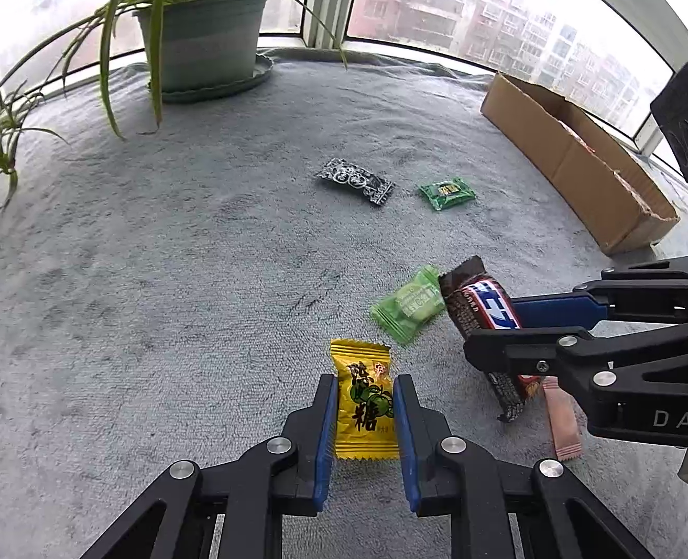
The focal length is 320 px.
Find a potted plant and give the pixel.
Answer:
(204, 41)

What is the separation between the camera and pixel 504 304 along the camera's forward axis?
0.436 feet

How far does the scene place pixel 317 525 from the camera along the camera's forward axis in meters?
0.10

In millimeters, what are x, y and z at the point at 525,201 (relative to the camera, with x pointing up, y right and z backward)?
(73, 160, -250)

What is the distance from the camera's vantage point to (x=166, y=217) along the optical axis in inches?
7.14

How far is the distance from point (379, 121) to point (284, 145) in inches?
4.01

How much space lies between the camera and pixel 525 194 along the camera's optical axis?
0.26 metres

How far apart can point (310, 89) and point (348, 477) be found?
356 mm

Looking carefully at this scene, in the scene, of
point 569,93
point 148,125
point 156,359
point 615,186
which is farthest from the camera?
point 569,93

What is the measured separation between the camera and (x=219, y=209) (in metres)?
0.19

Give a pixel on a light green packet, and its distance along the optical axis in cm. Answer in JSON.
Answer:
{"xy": [410, 304], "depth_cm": 16.3}

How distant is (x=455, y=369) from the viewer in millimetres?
149

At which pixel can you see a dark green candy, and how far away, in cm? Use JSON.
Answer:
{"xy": [447, 193], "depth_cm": 22.4}

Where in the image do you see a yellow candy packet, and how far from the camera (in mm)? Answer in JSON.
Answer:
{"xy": [363, 406], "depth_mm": 112}

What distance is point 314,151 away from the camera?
0.24 m

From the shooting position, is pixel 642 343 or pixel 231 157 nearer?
pixel 642 343

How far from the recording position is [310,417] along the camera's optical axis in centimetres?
9.1

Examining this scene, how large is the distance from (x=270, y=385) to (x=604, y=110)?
3.021 feet

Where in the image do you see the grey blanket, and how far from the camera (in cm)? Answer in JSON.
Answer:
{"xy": [162, 278], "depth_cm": 15.6}

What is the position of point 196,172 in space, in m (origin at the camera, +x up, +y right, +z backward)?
(0.079, -0.108, -0.210)

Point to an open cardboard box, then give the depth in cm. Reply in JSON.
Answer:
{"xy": [576, 160], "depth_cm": 24.0}

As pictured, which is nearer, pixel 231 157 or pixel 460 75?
pixel 231 157

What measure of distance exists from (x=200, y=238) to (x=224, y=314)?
54 mm
